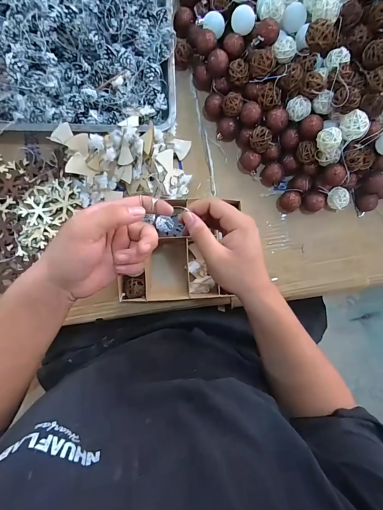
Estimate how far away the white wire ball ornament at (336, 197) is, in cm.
51.2
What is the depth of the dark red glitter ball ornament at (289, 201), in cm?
50.3
